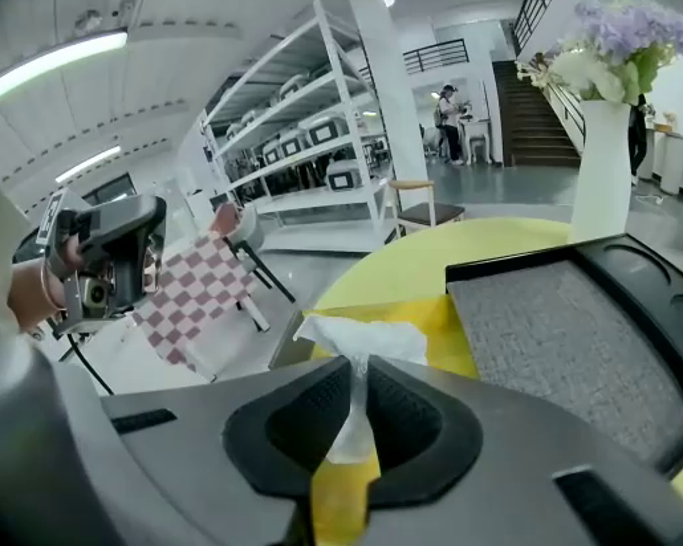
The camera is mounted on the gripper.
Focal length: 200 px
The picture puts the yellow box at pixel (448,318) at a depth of 0.2 m.
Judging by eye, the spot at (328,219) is 2.8 m from the camera.
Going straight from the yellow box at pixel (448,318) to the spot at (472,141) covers 4.4 m.
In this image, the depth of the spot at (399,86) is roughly 1.2 m.
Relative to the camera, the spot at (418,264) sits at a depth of 0.4 m.
